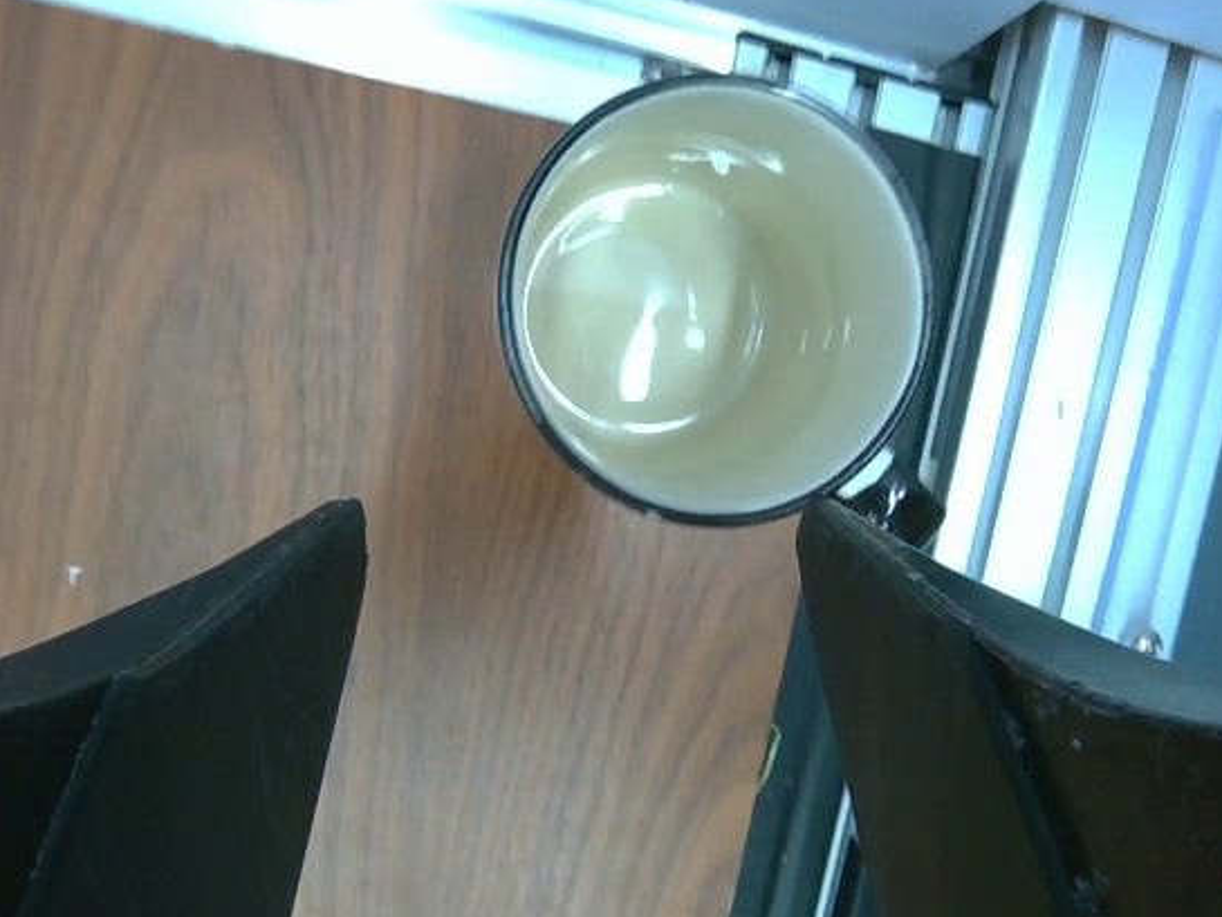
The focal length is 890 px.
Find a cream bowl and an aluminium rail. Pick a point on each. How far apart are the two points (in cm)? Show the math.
Cream bowl: pixel (718, 328), depth ≈ 25.8 cm
Aluminium rail: pixel (1111, 312), depth ≈ 27.5 cm
Offset in the image plane ≈ 12.6 cm
Depth offset = 27.5 - 25.8 = 1.7 cm
Distance = √(offset in the image plane² + depth offset²) = √(12.6² + 1.7²) = 12.7 cm
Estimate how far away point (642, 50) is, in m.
0.268
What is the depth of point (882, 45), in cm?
28.6
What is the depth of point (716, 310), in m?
0.257
